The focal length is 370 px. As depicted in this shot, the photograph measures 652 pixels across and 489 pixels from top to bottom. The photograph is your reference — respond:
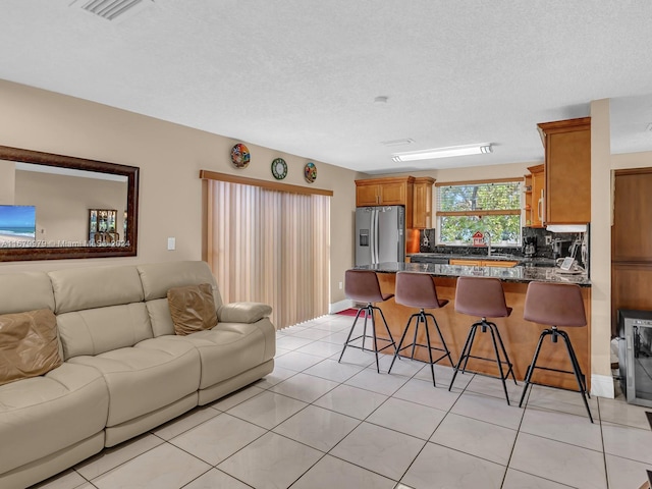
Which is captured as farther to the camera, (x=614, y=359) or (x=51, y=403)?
(x=614, y=359)

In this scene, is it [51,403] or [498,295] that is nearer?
[51,403]

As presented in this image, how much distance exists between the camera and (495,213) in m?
6.24

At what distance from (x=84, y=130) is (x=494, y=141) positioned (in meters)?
4.37

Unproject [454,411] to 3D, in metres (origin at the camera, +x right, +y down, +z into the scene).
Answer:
(0.99, 1.28, 2.87)

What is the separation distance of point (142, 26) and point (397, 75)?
168 centimetres

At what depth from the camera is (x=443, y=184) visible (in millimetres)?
6605

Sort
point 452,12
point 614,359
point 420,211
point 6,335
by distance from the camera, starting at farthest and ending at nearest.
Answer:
point 420,211 → point 614,359 → point 6,335 → point 452,12

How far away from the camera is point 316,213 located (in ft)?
19.3

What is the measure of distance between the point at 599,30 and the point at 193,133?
3.56 metres

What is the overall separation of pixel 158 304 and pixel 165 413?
106cm

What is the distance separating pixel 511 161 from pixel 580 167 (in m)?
2.68

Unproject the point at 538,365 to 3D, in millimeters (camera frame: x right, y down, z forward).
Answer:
(1911, 1086, 3367)

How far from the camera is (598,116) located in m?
3.14

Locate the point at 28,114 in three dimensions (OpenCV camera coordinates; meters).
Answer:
(-2.29, -1.00, 2.87)

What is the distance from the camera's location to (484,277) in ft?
10.3

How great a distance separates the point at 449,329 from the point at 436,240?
10.6 ft

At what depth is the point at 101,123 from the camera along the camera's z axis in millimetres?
3301

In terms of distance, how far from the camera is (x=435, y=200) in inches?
266

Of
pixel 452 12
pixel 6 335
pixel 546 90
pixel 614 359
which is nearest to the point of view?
pixel 452 12

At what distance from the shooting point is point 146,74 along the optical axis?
2.73 metres

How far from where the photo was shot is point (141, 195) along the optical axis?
3.60 meters

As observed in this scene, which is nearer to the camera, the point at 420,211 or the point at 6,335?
the point at 6,335
